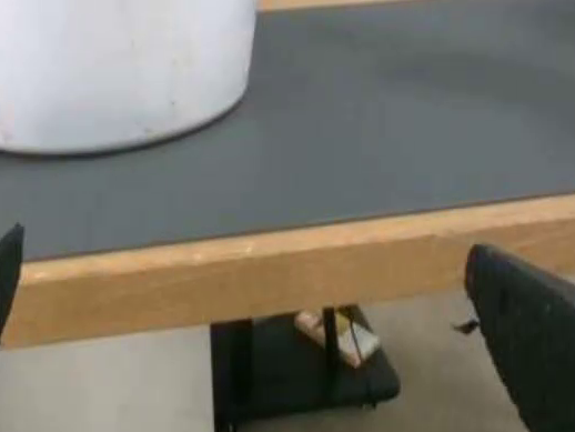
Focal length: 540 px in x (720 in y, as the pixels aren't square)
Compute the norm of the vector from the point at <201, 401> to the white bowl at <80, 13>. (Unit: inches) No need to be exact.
36

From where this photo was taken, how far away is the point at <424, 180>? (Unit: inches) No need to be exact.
11

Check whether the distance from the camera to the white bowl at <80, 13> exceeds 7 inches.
yep

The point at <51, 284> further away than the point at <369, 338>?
nope

